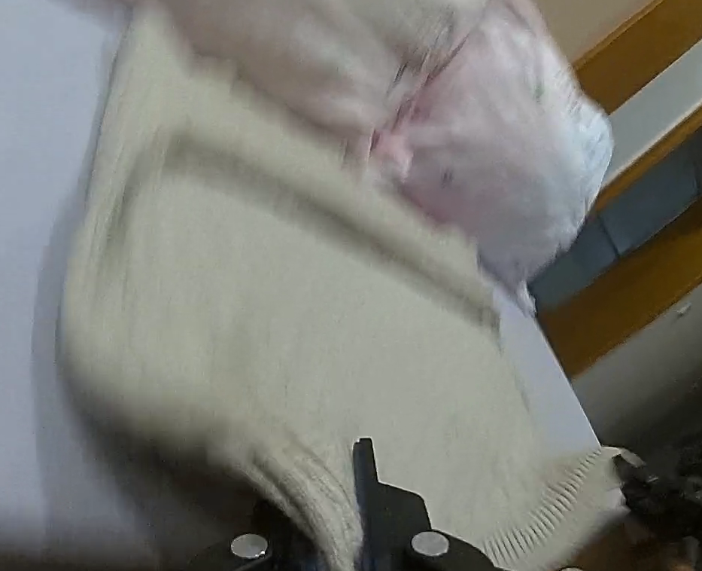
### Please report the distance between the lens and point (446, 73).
0.594 m

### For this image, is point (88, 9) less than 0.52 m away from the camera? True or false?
true

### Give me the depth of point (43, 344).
0.133 m

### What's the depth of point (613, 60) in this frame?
0.730 m

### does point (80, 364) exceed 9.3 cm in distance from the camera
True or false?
true

